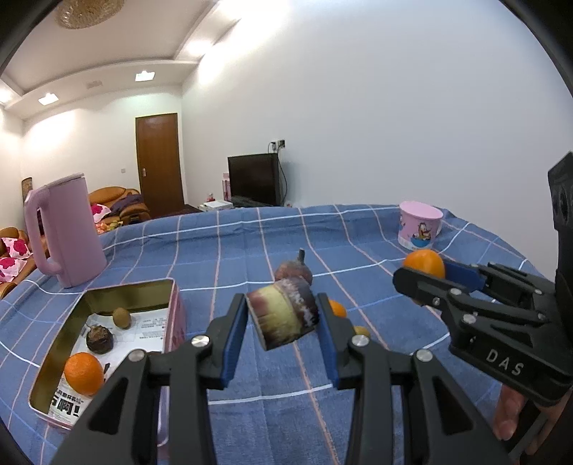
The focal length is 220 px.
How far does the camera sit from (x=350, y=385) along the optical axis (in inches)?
2.55

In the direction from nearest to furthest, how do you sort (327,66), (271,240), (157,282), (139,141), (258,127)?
(157,282) → (271,240) → (327,66) → (258,127) → (139,141)

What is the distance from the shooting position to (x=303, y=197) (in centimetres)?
165.7

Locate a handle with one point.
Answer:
[37, 232]

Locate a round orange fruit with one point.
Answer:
(83, 373)

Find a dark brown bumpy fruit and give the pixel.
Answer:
[99,338]

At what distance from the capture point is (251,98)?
179.2cm

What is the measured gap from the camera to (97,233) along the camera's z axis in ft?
1.179

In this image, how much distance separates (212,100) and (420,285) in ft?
10.464

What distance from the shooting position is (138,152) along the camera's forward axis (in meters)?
3.267

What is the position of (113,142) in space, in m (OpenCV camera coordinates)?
(-3.089, -1.893, 2.837)

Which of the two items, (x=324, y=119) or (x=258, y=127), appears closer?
(x=324, y=119)

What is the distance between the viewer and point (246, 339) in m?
0.213

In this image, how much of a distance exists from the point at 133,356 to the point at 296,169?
5.561ft

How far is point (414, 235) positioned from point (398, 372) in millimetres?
403

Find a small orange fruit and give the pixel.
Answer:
(337,308)

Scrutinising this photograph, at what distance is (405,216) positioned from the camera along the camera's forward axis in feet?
1.286

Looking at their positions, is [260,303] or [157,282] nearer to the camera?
[260,303]

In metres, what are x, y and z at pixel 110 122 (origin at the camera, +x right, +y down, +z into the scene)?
(-3.143, -2.270, 2.654)

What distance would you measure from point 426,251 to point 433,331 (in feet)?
0.439

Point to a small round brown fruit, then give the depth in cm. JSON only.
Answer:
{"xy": [121, 317], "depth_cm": 20.5}

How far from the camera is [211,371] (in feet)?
0.217
